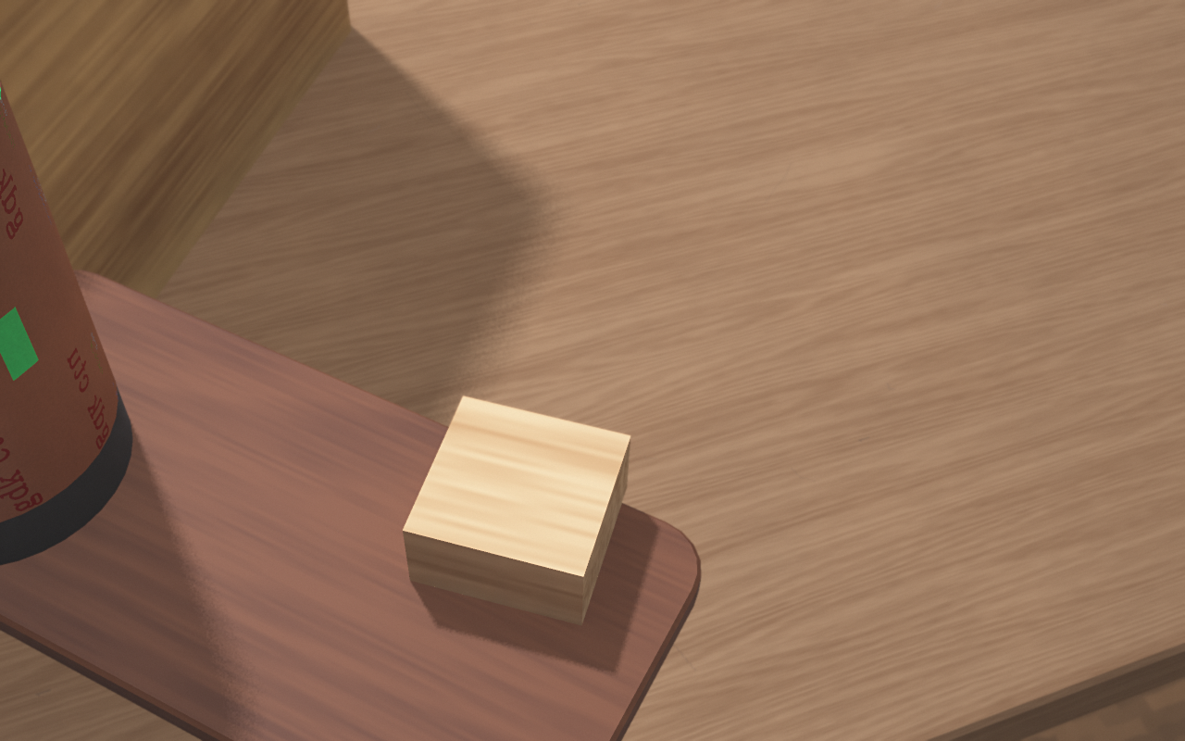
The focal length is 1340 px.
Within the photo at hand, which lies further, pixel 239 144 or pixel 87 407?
pixel 239 144

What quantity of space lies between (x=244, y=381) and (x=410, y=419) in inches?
1.72

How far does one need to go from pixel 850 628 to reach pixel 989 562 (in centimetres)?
5.9

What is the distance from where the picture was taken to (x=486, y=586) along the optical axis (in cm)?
29.0

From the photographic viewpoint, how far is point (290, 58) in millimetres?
610

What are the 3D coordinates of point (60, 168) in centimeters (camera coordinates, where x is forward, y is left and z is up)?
(46.2, 18.3, 7.0)

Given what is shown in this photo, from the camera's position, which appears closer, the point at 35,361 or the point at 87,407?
the point at 35,361

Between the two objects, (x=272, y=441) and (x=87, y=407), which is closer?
(x=87, y=407)

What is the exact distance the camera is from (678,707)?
0.43 meters

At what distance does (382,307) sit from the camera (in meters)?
0.55

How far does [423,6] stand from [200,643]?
1.527 feet

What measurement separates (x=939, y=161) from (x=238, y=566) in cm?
41.8

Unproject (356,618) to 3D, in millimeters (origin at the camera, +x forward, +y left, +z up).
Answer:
(291, 51, -54)

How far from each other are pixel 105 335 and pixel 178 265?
8.76 inches

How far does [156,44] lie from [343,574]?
28.4cm

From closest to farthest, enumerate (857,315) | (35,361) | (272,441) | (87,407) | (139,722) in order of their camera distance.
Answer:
(35,361) → (87,407) → (272,441) → (139,722) → (857,315)

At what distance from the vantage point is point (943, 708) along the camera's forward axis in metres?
0.44

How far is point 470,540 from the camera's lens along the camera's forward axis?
0.922 ft

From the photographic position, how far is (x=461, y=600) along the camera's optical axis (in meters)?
0.29

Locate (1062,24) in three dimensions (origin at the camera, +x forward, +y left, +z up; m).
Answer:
(0.686, -0.241, 0.177)

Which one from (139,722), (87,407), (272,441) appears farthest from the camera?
(139,722)

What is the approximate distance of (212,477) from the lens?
0.31 meters

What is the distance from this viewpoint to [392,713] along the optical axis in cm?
27.7
